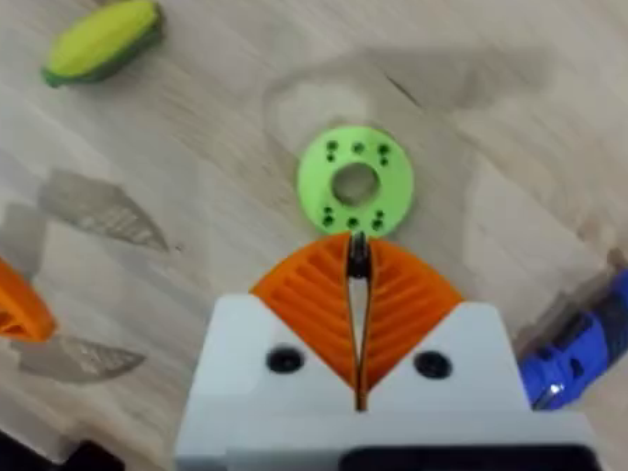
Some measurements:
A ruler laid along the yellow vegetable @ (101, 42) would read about 9.3 cm.
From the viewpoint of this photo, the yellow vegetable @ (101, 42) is 33.7 cm away.
